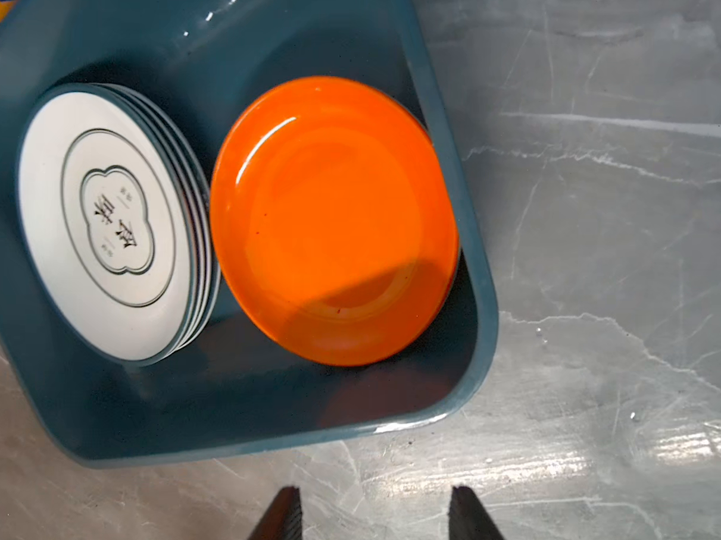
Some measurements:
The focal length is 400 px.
Report fingertip-to-teal plastic bin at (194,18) range. Measure in inches.

10.4 inches

How far do the fingertips need to slide left or right to match up with the orange plate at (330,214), in inches?

0.9 inches left

In the image, to point at the orange plate, up or down for the end effector?

Up

How far forward until the jaws are level with the orange plate, in inches?

6.4 inches

